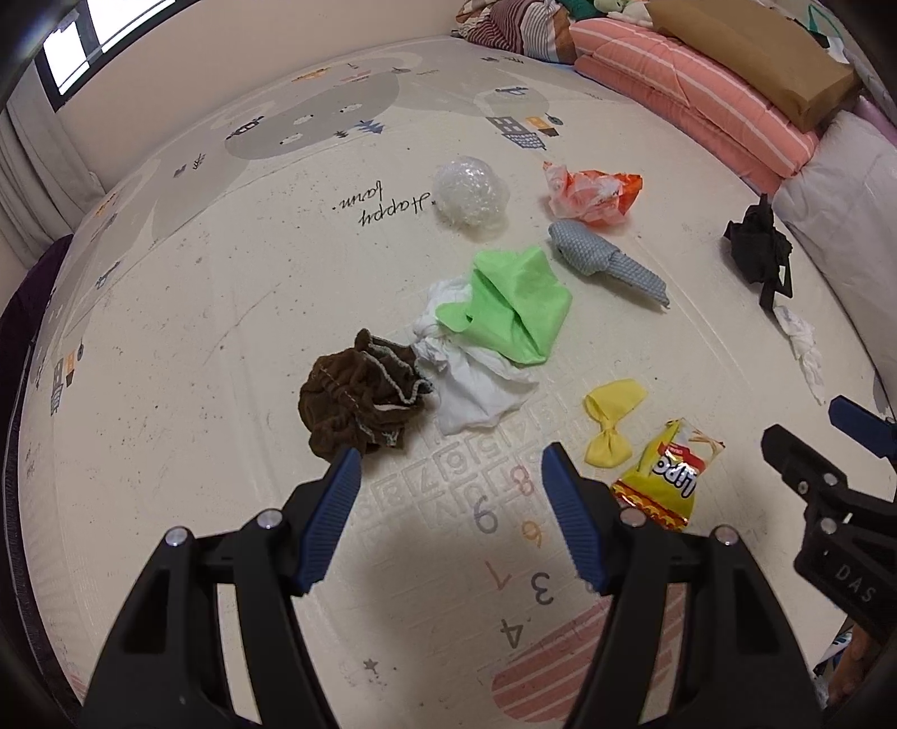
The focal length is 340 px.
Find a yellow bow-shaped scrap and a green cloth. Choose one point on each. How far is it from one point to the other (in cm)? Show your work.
Yellow bow-shaped scrap: at (609, 401), depth: about 23.3 cm
Green cloth: at (518, 307), depth: about 24.9 cm
Difference in the image plane: about 9.6 cm
Depth difference = 24.9 - 23.3 = 1.6 cm
Total distance = sqrt(difference in the image plane^2 + depth difference^2) = sqrt(9.6^2 + 1.6^2) = 9.7 cm
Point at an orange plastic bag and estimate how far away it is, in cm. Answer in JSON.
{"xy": [590, 195], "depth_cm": 27.1}
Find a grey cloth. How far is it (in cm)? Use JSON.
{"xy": [583, 249], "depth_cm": 26.7}
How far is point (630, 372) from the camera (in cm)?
24.8
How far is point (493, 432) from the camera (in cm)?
23.5
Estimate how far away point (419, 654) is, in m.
0.168
